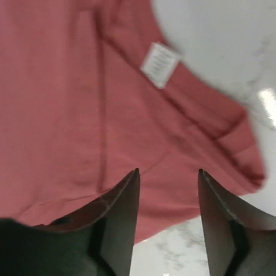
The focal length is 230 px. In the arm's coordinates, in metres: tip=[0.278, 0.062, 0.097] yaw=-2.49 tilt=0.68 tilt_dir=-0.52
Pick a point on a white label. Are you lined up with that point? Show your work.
White label: at (158, 64)
Going straight down, the gripper lands at: (193, 145)
Error right in the image: about -0.034 m
Error up in the image: about 0.075 m
Image right, in the arm's axes = (cos(yaw), sin(yaw)) = (cos(-2.49), sin(-2.49)) = (-0.795, -0.606)
Image up, in the arm's axes = (-sin(yaw), cos(yaw)) = (0.606, -0.795)
Move = error right * image right + error up * image up = -0.034 * (-0.795, -0.606) + 0.075 * (0.606, -0.795) = (0.072, -0.039) m
Target = tip + move = (0.278, 0.062) + (0.072, -0.039) = (0.350, 0.023) m
Length of the move = sqrt(0.072^2 + (-0.039)^2) = 0.082 m
Lined up (within 0.02 m)? 0.082 >= 0.02, so no
